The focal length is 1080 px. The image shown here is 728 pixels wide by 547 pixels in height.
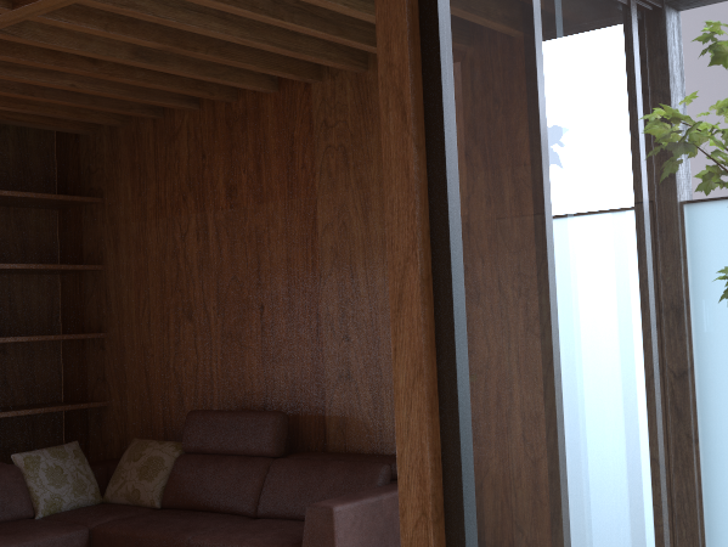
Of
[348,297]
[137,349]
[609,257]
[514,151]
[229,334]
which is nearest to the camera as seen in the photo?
[609,257]

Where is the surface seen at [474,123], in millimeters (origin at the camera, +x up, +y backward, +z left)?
(377, -2698, -278)

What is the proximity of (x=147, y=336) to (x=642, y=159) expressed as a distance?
392 centimetres

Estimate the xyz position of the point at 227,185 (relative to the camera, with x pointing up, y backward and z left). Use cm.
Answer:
(45, -548, 69)

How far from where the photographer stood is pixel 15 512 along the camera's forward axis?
16.6 ft

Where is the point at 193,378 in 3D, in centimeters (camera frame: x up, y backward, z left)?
(-54, -562, 88)

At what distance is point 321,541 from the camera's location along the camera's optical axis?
4028 millimetres

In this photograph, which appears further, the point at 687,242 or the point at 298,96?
the point at 298,96

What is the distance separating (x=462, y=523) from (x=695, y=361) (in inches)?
28.6

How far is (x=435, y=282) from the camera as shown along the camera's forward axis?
8.97ft

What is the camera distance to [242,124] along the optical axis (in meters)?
5.41

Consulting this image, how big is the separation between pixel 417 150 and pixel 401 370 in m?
0.56

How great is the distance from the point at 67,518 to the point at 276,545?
4.38ft

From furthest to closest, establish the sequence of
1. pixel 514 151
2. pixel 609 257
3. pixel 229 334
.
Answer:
pixel 229 334
pixel 514 151
pixel 609 257

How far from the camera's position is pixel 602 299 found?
248 cm

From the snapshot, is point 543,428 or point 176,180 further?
point 176,180

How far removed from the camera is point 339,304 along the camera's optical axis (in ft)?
16.4

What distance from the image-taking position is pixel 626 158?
2441 mm

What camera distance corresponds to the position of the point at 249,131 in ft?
17.7

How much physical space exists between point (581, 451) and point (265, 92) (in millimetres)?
3254

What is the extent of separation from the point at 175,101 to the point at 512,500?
3.46 meters

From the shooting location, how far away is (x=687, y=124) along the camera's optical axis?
235 centimetres

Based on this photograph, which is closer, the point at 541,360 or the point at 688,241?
the point at 688,241
